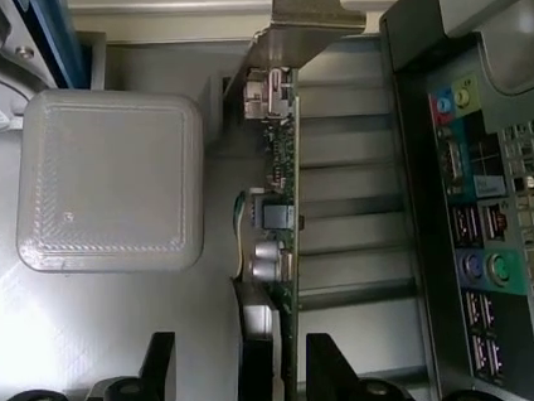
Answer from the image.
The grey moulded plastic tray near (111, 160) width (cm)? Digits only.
2.7
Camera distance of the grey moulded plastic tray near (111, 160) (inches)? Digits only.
2.9
